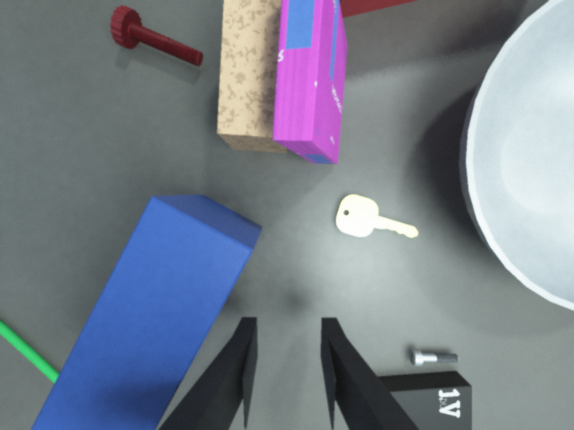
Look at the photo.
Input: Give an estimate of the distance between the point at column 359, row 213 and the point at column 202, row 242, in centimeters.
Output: 10.2
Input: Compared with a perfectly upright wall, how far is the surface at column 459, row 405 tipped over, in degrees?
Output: 90
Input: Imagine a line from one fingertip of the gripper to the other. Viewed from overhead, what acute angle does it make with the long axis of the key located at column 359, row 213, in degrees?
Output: 17
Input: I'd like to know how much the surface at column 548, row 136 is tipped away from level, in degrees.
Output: 0
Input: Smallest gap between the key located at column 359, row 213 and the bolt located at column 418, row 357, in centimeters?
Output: 7.0
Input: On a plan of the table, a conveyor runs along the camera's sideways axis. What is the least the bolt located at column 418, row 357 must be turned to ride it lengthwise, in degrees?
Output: 2
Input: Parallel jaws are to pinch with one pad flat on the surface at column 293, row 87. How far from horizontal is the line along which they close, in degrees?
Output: 71
